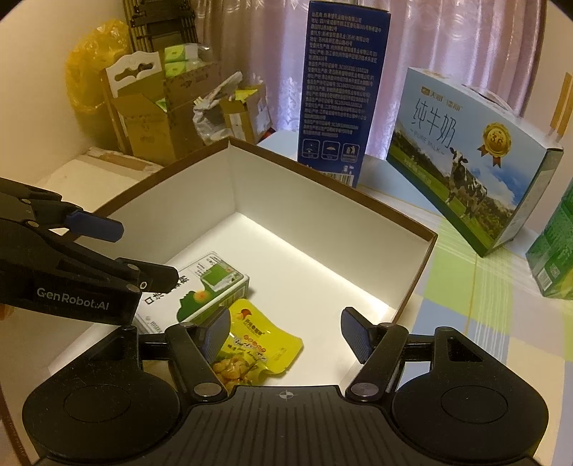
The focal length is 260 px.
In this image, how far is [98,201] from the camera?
0.79m

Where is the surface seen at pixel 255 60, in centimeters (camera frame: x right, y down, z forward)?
(-16.9, -108.2, 127.2)

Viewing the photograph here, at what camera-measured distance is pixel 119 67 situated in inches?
31.24

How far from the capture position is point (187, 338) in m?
0.08

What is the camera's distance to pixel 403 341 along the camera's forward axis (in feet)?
0.26

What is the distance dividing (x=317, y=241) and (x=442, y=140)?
0.26 metres

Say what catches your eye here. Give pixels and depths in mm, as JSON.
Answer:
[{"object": "brown-rimmed white box", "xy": [325, 227], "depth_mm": 264}, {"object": "checked tablecloth", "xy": [476, 304], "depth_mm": 263}, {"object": "light-blue cow milk case", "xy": [472, 161], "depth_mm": 288}, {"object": "yellow snack pouch", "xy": [256, 349], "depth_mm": 224}, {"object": "tall blue milk carton", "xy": [340, 93], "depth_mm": 264}, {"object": "green-and-white medicine box", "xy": [195, 291], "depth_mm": 231}]

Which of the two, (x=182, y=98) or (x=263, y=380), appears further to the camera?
(x=182, y=98)

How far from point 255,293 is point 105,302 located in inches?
6.66

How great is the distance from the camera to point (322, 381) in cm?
21.3

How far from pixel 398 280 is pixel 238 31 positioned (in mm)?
1635

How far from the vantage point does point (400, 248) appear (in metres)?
0.22

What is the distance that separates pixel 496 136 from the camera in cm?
23.5

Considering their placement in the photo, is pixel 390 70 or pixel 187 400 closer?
pixel 187 400

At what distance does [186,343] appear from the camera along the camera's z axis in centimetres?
7.7

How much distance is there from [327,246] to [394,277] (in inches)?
3.05

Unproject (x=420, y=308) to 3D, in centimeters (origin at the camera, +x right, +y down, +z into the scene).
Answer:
(14.9, 6.7, 26.3)
